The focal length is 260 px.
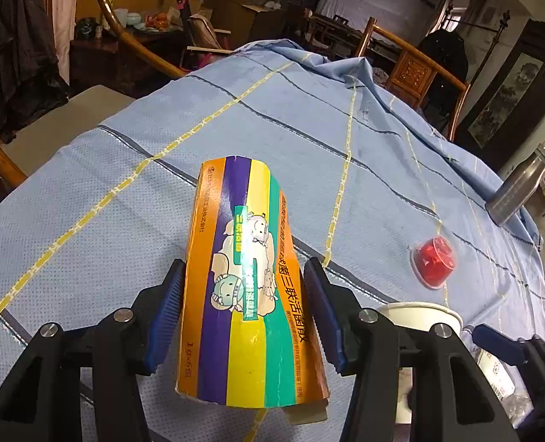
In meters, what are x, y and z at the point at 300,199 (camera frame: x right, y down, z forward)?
(0.026, -0.019, 0.238)

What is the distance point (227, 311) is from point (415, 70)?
4.022ft

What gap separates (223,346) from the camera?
0.260 feet

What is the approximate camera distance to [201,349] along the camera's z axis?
8.0 centimetres

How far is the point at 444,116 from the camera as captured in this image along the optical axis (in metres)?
1.892

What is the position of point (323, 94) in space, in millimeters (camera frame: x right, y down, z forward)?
(98, -228, 439)

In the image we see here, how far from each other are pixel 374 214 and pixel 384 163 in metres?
0.125

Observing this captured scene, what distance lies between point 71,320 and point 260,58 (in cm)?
50.1

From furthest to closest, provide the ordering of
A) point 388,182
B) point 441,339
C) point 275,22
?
point 275,22
point 388,182
point 441,339

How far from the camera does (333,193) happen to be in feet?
0.860

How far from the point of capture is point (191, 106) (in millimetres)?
260

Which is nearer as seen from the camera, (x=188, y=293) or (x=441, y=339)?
(x=441, y=339)

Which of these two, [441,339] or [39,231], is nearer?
[441,339]

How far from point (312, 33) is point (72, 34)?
2.756 metres

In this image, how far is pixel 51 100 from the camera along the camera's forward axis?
49.0 cm

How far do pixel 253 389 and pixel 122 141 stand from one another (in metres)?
0.208

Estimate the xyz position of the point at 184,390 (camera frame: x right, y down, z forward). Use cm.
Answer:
(-2.9, 6.2, 7.6)

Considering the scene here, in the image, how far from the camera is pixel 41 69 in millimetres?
390

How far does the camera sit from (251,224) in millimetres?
103

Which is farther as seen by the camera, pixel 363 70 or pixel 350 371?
pixel 363 70

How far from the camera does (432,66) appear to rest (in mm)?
841

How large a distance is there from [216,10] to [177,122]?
213.1 centimetres

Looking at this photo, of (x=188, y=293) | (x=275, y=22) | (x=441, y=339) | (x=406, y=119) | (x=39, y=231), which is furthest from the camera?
(x=275, y=22)
